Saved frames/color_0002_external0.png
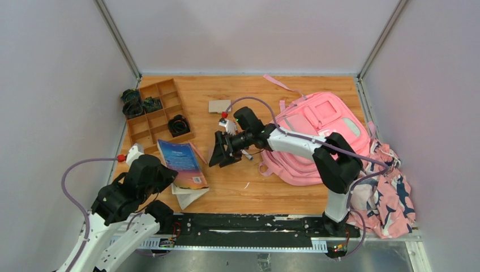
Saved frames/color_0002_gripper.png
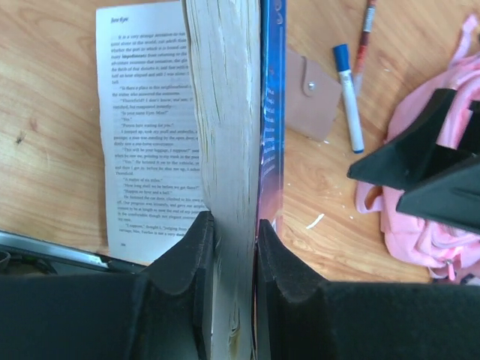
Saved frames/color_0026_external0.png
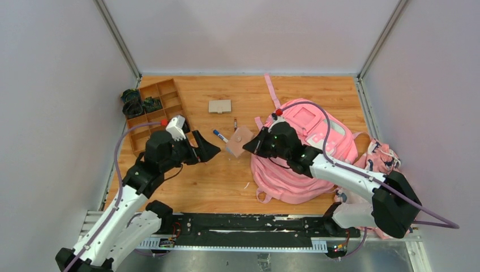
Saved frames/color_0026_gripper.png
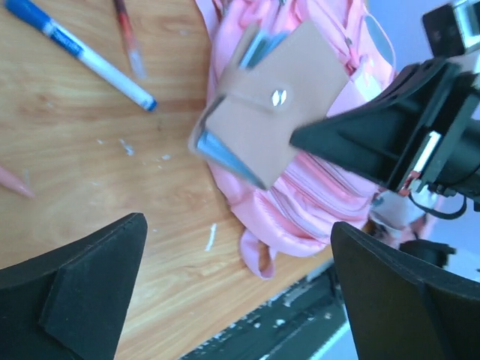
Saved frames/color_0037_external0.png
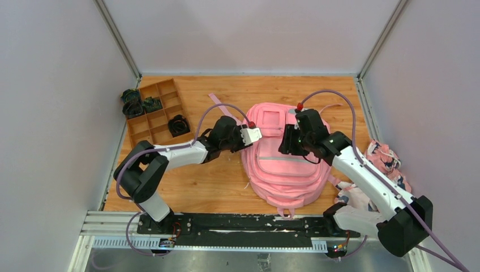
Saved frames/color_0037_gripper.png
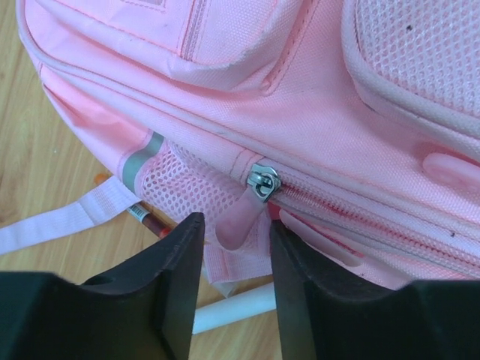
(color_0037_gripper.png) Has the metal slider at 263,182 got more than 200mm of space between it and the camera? No
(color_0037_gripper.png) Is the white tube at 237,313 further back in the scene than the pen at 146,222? No
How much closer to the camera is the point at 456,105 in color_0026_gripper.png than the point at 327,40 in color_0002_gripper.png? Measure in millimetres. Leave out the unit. 181
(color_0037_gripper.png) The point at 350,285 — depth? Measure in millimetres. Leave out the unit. 72
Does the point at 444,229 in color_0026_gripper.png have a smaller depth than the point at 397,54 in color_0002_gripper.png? No
